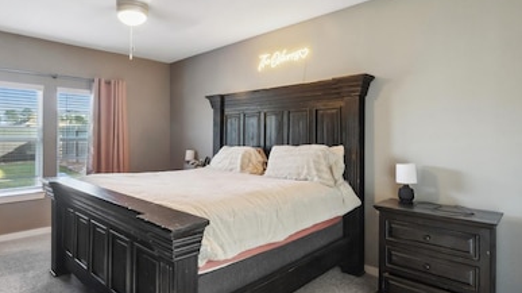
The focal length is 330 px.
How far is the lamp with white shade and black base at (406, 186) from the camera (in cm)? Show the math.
Edges: (406, 162), (406, 205)
True size ≈ 35.1 cm
Apparent size = 205 − 162 = 43 px
Distance = focal length × true size ÷ apparent size = 330 × 35.1 ÷ 43 = 269.4 cm
